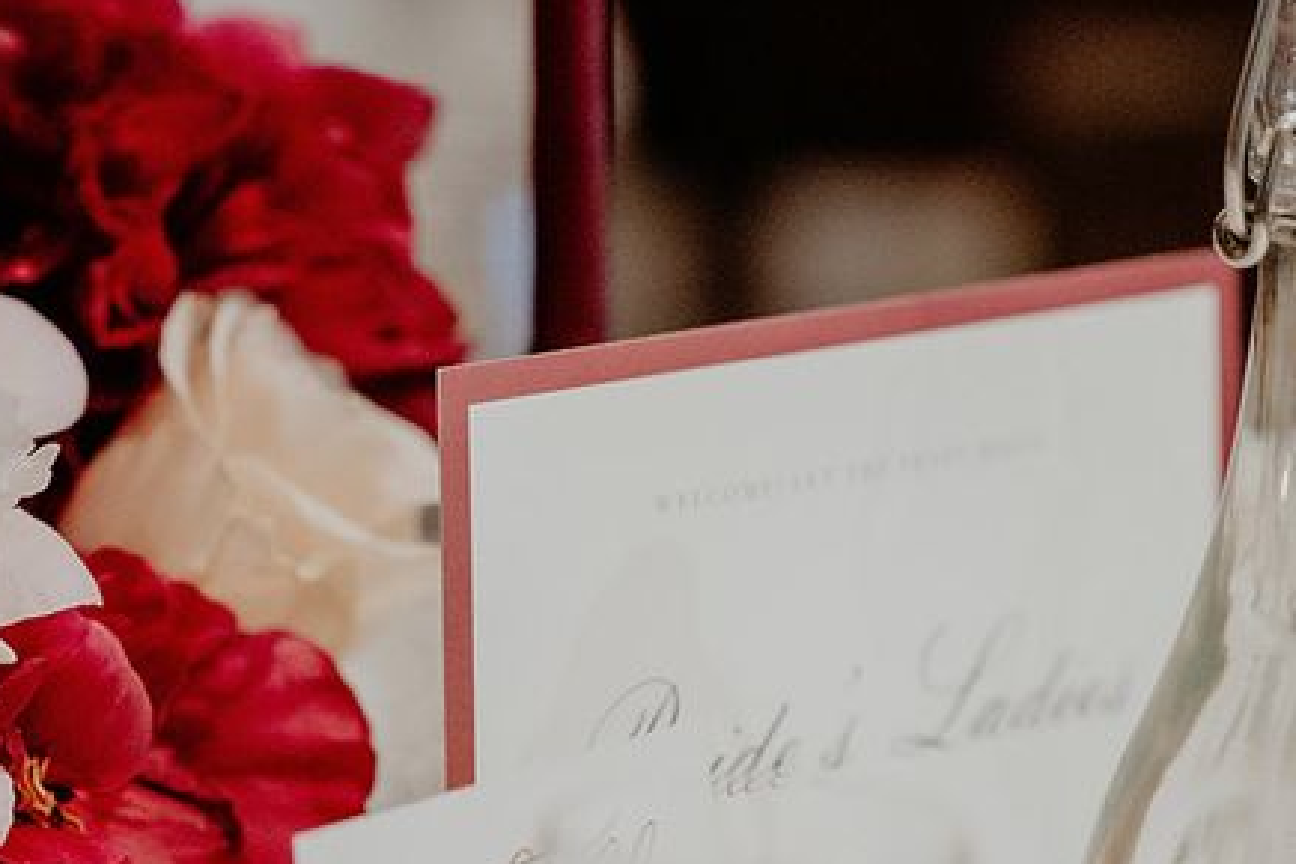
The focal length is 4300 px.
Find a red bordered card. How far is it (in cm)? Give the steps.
Pixel: (853, 606)
Opposite edges: (454, 779), (1234, 391)
Size in pixels = √((1234 − 454)² + (779 − 391)²) = 871 px
Physical size ≈ 12.8 cm
Depth = focal length × physical size ÷ size in pixels = 4300 × 12.8 ÷ 871 = 63.2 cm
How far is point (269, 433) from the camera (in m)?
0.621
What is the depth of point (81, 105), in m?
0.635
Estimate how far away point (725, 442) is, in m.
0.619
